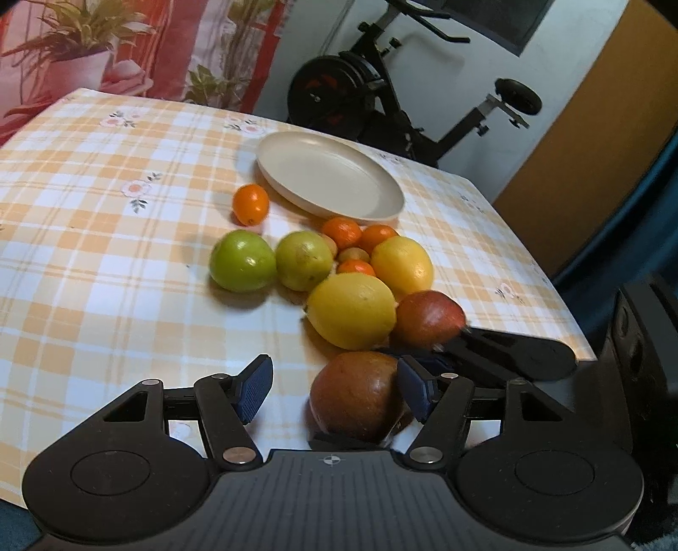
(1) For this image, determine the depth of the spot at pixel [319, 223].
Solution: 329 millimetres
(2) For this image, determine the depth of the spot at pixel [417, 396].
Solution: 109 millimetres
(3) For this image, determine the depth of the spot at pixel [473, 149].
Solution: 1298 millimetres
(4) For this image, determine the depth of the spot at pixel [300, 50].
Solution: 1275 millimetres
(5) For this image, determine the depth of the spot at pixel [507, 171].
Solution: 1258 millimetres
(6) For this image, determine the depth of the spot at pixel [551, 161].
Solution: 705 millimetres
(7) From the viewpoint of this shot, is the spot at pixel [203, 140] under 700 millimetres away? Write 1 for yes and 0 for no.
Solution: 1
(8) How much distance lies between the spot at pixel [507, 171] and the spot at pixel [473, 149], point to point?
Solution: 194 millimetres
